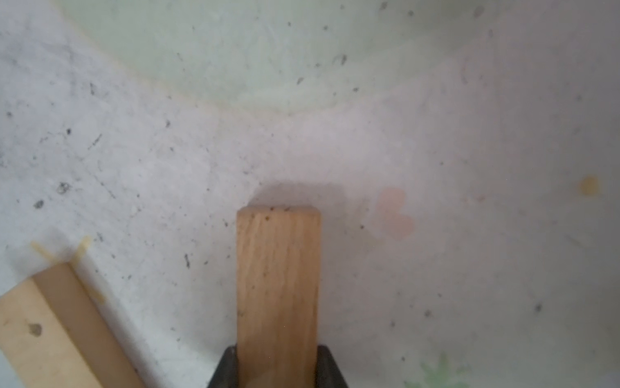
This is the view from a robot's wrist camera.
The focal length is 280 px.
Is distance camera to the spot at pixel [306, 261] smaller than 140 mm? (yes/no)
Yes.
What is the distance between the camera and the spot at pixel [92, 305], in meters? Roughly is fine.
About 0.09 m.
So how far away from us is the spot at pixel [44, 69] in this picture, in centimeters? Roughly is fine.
About 9 cm.
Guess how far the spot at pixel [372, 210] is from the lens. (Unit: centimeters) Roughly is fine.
About 9 cm.
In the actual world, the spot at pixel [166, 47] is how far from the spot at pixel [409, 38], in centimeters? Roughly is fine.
About 8 cm.
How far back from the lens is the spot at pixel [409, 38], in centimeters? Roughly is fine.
About 9 cm.
